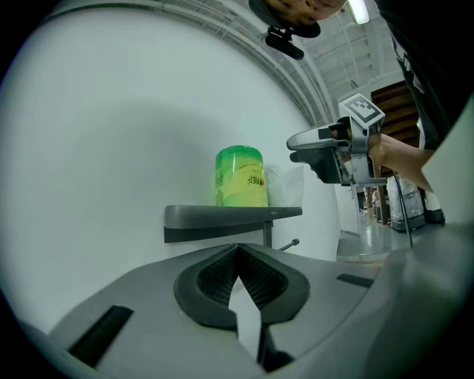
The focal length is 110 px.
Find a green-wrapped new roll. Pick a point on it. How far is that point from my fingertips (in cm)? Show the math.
Where the fingertips would meet: pixel (245, 240), depth ≈ 11.0 cm
Green-wrapped new roll: pixel (241, 186), depth ≈ 15.6 cm
Forward = object depth − fingertip depth = 15.6 − 11.0 = 4.6 cm
Right of the fingertips ≈ -0.3 cm
Down from the fingertips ≈ -5.8 cm
Total distance = √(forward² + right² + down²) = √(4.6² + (-0.3)² + (-5.8)²) = 7.4 cm
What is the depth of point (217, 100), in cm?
28.4
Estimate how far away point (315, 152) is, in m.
0.21
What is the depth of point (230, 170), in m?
0.16
